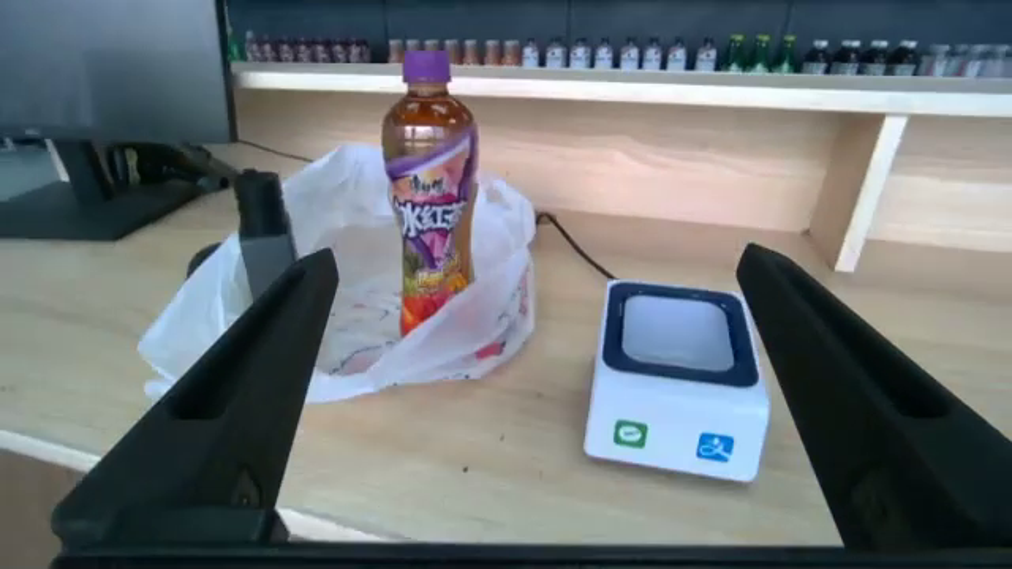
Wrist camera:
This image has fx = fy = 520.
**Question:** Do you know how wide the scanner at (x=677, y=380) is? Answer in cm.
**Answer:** 9.3 cm

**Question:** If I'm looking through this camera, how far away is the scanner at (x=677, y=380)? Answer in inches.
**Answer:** 11.4 in

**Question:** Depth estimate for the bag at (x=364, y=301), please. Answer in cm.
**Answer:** 47.3 cm

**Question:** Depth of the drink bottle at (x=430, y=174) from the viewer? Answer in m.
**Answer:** 0.322 m

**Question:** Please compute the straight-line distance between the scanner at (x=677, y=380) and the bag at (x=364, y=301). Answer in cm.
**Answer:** 29.3 cm

